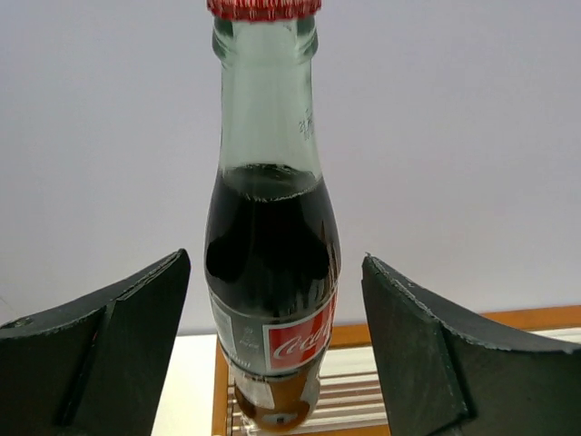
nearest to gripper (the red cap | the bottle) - the bottle
